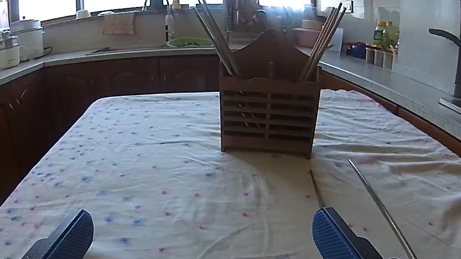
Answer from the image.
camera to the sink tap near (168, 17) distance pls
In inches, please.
Somewhere near 66.8 inches.

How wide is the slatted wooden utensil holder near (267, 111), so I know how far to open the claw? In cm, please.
It's about 14.3 centimetres across.

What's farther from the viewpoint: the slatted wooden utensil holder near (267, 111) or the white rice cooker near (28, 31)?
The white rice cooker.

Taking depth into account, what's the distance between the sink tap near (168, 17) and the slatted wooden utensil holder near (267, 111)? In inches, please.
roughly 61.3 inches

